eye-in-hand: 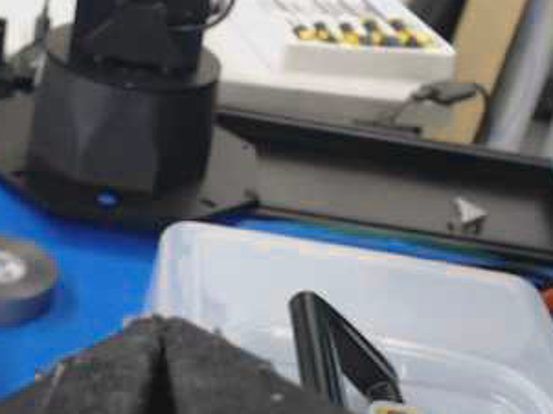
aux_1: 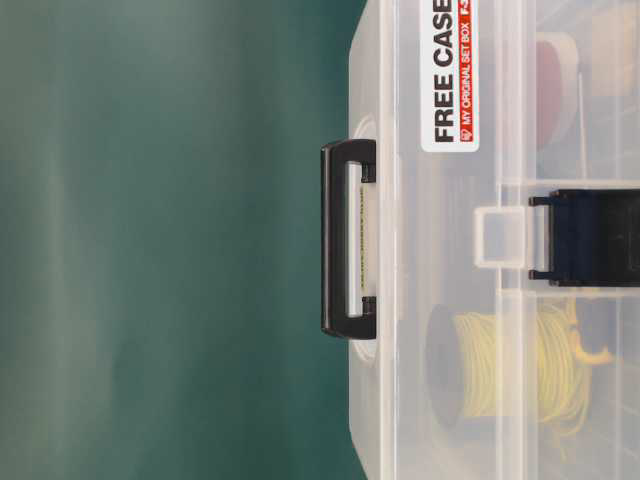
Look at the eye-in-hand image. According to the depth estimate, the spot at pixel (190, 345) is 14.0 cm from the camera.
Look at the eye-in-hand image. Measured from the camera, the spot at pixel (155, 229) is 75.9 cm away.
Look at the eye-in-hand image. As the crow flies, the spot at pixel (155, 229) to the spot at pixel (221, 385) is 64.5 cm.
